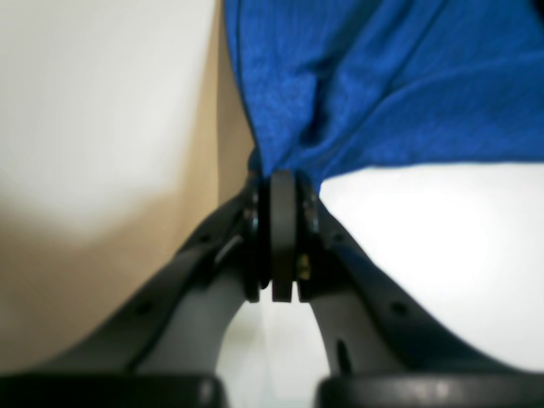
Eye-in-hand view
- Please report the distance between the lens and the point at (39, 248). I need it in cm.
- about 16.0 cm
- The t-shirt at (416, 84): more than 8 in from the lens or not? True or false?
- false
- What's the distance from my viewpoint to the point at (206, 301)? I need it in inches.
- about 3.0 in
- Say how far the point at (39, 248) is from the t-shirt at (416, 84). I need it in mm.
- about 211 mm
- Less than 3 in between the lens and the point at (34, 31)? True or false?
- false
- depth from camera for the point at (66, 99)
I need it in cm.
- about 16.7 cm
